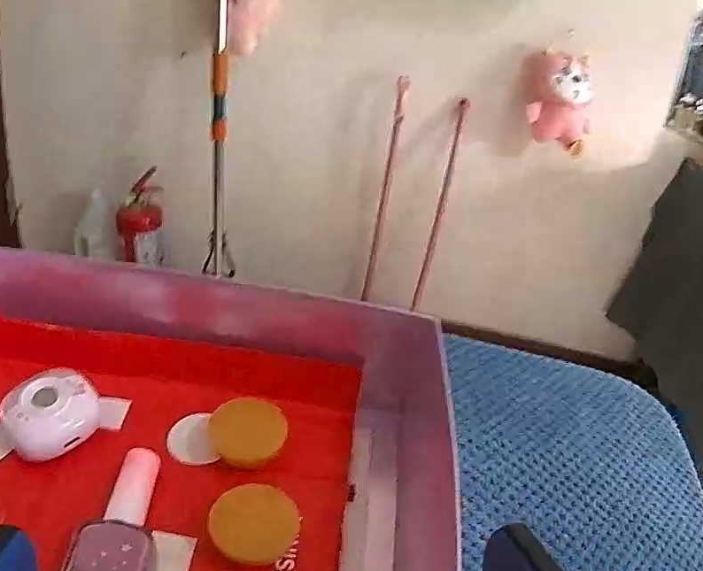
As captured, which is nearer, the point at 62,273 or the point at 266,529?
the point at 266,529

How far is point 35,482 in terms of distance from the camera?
215 mm

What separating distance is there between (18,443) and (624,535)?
0.33 m

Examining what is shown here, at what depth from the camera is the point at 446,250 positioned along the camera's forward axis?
1459mm

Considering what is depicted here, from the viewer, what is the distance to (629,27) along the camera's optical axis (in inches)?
43.90

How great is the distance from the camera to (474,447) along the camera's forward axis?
0.30 meters

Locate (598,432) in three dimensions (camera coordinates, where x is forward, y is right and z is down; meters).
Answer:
(0.329, 0.169, 0.090)

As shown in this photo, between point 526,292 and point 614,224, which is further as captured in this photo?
point 526,292

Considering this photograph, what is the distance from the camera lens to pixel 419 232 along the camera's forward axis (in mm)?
1435

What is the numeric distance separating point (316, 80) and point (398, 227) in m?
0.44

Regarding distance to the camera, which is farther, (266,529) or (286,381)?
(286,381)

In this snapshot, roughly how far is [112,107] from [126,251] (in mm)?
398

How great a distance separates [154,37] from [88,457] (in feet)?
4.03

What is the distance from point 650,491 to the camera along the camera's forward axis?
29.1 cm

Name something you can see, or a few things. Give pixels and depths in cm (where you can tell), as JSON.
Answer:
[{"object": "white disc", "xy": [189, 442], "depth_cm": 25.5}, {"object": "worktop", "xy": [567, 467], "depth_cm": 29.5}, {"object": "pink box", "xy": [407, 397]}]

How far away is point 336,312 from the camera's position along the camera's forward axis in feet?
0.88

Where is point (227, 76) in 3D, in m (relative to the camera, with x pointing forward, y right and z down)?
(1.232, -0.278, -0.516)

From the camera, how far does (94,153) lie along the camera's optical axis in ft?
4.42
